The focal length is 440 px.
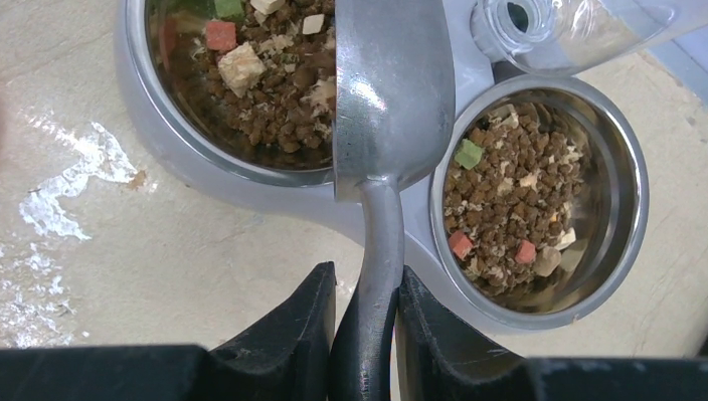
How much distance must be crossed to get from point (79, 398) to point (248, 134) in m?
0.201

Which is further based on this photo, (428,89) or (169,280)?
(169,280)

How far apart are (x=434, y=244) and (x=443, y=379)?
0.157m

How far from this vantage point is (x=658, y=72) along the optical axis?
0.307 m

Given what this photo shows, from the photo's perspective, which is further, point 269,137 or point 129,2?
point 269,137

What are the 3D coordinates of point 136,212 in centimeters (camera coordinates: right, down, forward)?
(-11.1, 0.6, 22.6)

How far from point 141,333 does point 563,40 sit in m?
0.250

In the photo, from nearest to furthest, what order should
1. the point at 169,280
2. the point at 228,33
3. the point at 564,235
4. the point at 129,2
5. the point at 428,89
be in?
1. the point at 428,89
2. the point at 129,2
3. the point at 228,33
4. the point at 169,280
5. the point at 564,235

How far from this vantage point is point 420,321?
93 mm

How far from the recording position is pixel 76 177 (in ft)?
0.722

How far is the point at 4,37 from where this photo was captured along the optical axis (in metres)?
0.213

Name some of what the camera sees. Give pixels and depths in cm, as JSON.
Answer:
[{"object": "pet food", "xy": [278, 94], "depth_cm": 21.9}, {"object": "scoop", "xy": [391, 74], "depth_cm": 12.3}]

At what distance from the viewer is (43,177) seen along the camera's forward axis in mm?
217

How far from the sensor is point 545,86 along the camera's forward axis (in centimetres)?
22.5

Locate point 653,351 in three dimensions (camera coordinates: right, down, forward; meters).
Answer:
(0.222, 0.112, 0.308)

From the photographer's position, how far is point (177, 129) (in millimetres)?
184

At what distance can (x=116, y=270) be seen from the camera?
224mm

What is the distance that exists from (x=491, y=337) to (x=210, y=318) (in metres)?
0.173
